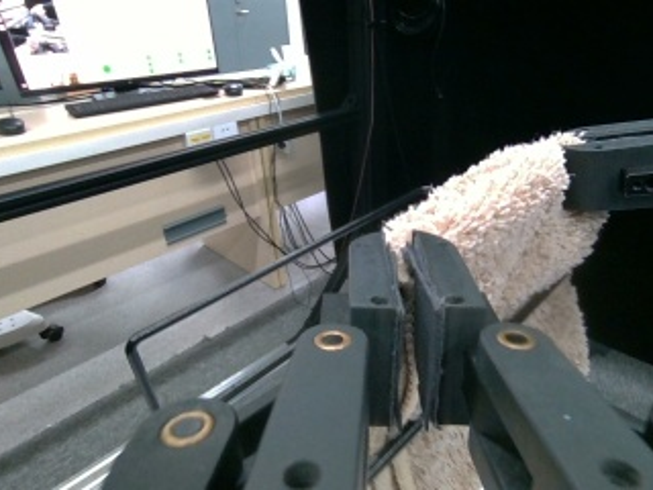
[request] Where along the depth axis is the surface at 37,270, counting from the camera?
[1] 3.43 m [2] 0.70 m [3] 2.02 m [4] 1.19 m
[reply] [4]
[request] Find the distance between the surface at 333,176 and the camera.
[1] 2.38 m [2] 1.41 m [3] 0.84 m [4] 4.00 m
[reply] [2]
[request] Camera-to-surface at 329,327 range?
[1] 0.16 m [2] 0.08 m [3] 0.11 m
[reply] [2]
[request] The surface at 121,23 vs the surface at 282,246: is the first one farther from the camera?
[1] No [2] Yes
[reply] [1]
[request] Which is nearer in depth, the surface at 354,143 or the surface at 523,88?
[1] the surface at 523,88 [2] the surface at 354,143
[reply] [1]
